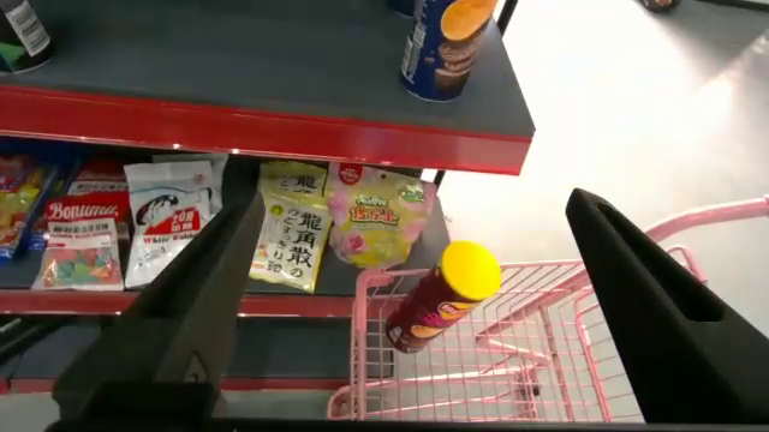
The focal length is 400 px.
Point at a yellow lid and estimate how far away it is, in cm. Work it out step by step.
Position in the image: (471, 270)
Opposite edges: (450, 244), (490, 294)
Size in the image = √((490 - 450)² + (294 - 244)²) = 64 px
Actual size ≈ 6.7 cm
Distance = focal length · actual size / size in the image = 400 · 6.7 / 64 = 41.9 cm
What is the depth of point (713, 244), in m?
1.77
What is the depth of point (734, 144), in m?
2.15
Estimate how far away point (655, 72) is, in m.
2.31
